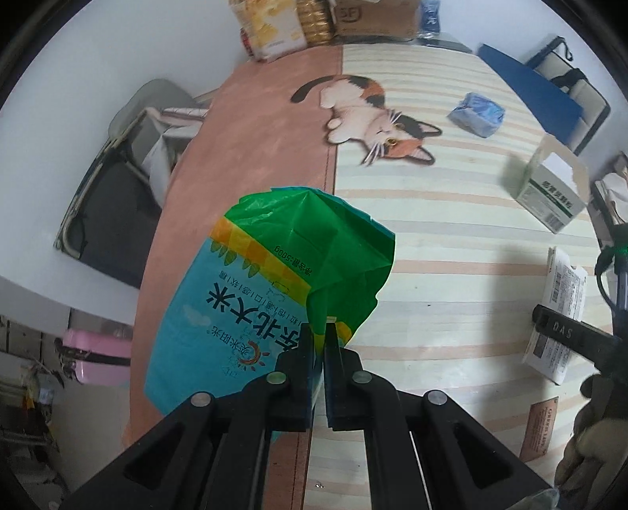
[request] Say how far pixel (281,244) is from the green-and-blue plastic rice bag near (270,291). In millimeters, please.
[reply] 22 mm
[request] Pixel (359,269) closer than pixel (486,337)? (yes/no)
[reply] yes
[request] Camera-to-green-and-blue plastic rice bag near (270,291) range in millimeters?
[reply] 112 mm
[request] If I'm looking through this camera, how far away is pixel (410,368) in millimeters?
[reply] 172 mm
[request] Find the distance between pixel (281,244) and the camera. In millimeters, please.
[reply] 114 mm
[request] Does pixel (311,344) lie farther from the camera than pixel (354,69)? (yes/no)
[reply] no
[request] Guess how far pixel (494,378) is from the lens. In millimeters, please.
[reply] 148 mm
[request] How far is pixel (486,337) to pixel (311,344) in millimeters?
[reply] 171 mm
